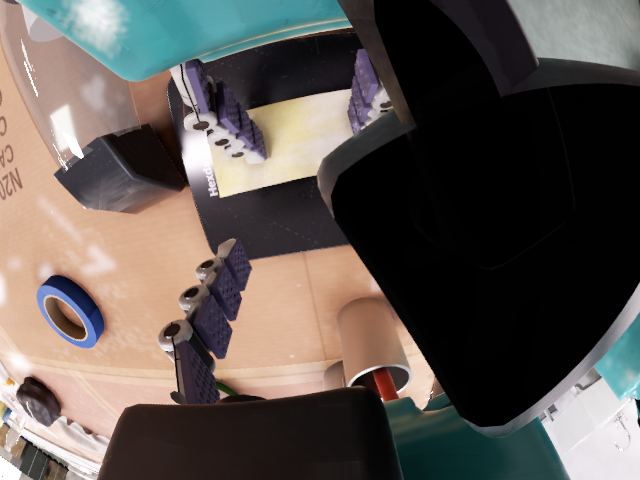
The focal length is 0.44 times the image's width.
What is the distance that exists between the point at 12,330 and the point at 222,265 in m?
0.636

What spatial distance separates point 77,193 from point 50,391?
2.334ft

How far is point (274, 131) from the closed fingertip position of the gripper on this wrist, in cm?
9.0

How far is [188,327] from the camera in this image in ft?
0.308

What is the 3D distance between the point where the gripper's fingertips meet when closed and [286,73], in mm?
125

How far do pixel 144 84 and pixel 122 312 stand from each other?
266mm

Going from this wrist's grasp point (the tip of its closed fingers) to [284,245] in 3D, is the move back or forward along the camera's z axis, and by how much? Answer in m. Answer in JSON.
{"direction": "forward", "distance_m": 0.087}

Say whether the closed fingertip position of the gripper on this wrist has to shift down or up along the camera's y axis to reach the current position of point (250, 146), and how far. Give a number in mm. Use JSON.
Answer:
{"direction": "up", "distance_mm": 58}

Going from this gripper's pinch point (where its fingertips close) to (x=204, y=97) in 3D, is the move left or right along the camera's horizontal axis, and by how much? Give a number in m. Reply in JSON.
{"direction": "left", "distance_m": 0.038}

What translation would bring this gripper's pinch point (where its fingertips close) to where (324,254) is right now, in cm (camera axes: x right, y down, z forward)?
(0.9, 0.9, 11.4)

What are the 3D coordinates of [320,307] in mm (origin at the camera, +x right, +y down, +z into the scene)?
(1, 72, 294)

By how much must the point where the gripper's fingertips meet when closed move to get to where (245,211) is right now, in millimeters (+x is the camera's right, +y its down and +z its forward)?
(-54, -27, 70)

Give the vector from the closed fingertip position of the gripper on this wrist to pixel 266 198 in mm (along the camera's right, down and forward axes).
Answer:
(-36, -37, 66)

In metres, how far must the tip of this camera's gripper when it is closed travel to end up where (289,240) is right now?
0.087

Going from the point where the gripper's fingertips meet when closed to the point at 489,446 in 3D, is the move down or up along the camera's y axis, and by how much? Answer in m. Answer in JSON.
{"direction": "down", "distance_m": 0.024}

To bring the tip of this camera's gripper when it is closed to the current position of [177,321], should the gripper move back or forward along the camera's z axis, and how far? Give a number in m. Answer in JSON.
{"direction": "back", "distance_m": 0.052}

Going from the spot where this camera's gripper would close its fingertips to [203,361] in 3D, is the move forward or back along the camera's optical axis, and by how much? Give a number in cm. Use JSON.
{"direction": "back", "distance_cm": 5.3}

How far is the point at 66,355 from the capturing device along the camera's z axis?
13.14 inches

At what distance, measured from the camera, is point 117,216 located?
0.230 meters

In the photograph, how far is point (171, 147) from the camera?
0.207m
